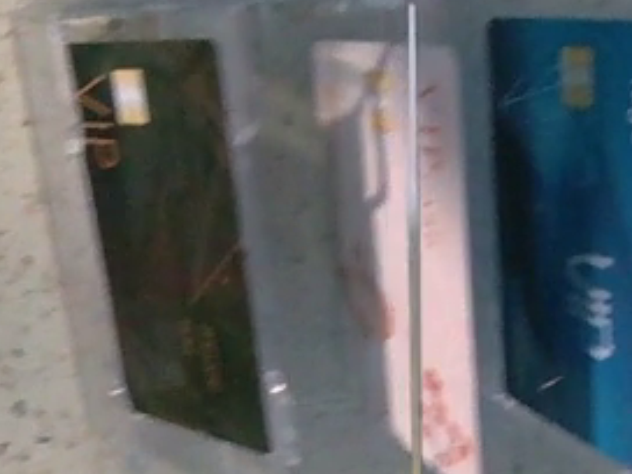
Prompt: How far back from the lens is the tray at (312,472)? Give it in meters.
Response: Close to 0.235m.

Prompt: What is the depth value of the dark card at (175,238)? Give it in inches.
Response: It's 7.5in away.

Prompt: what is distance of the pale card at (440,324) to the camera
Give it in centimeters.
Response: 17.0cm or so.

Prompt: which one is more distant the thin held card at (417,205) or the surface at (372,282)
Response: The surface at (372,282), I'd say.

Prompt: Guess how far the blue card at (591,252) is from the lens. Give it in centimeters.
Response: 16.7cm or so.

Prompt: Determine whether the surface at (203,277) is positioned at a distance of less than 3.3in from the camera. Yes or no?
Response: No.

